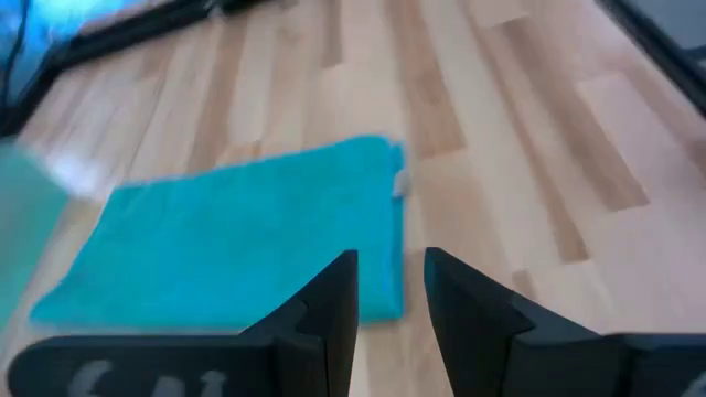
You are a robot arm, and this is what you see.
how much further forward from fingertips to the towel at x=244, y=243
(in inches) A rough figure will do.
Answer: 6 inches
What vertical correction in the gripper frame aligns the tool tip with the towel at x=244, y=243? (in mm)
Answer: 66 millimetres down
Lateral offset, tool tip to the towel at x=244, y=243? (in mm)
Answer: 95 millimetres to the left
